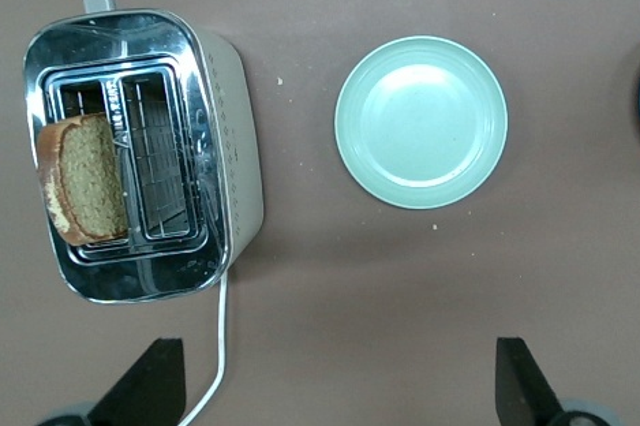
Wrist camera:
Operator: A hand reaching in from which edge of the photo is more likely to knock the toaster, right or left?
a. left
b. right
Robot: a
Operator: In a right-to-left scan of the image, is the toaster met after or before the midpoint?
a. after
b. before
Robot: a
